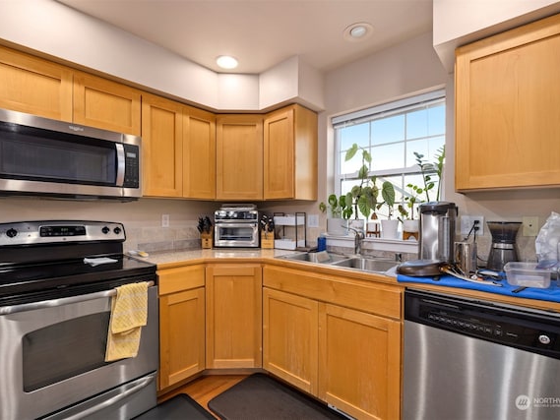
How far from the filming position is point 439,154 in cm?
198

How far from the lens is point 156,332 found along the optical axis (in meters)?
1.72

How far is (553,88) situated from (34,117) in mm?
2578

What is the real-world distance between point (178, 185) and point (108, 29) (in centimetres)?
111

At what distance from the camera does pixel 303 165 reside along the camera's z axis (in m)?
2.42

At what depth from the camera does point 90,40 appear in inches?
69.1

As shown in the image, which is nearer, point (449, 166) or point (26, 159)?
point (26, 159)

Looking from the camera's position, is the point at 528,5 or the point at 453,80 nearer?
the point at 528,5

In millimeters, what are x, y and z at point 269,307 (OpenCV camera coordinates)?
(-78, 686, 2018)

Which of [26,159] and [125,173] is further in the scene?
[125,173]

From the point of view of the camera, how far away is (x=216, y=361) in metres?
2.06

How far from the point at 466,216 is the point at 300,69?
1.58m

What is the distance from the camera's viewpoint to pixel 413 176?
2137 millimetres

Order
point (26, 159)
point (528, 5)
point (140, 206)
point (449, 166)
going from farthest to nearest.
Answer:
point (140, 206)
point (449, 166)
point (26, 159)
point (528, 5)

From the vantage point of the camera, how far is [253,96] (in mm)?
2474

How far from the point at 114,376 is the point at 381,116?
2474mm

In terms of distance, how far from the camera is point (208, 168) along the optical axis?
2470 mm

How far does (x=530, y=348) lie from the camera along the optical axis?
1095 millimetres

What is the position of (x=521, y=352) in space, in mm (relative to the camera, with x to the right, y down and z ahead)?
(916, 543, 1112)

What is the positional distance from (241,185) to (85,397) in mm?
1734

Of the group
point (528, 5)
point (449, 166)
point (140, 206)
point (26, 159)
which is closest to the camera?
point (528, 5)

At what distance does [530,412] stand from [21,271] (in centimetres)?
239

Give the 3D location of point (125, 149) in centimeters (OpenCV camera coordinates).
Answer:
(-104, -41, 190)
